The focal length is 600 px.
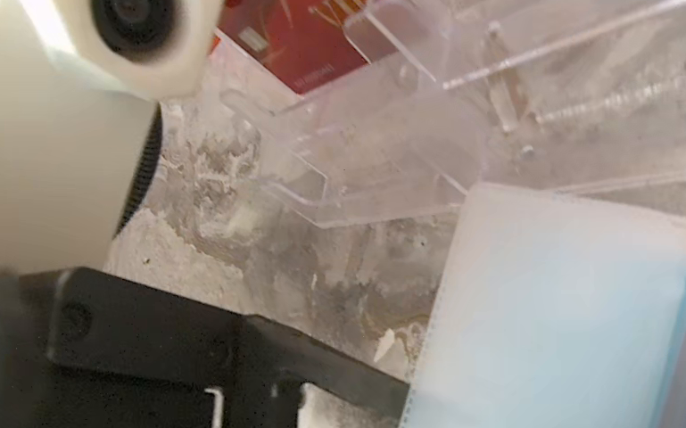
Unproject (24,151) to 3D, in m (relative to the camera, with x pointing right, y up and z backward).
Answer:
(-0.062, 0.010, -0.143)

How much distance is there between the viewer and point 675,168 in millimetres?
134

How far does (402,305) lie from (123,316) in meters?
0.093

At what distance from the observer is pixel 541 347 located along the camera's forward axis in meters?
0.114

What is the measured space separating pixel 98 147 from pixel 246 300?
0.172 metres

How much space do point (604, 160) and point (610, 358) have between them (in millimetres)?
65

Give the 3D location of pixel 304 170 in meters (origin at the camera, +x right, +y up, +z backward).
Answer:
(-0.015, 0.017, -0.304)

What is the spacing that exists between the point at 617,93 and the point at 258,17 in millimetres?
131

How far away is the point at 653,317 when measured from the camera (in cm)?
10.4

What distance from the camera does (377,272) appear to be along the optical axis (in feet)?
0.746

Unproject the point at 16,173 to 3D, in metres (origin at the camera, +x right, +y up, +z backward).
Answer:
(-0.064, 0.006, -0.142)

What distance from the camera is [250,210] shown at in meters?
0.344

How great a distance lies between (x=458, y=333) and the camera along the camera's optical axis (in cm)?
12.7

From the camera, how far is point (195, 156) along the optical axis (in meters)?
0.454

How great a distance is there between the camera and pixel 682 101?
5.48 inches

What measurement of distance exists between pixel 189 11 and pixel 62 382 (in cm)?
8.0

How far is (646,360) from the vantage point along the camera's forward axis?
103mm
